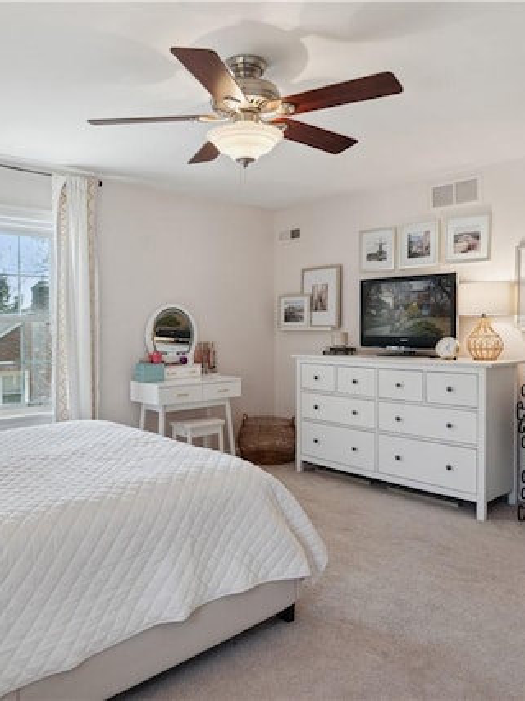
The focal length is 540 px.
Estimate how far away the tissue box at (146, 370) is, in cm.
448.0
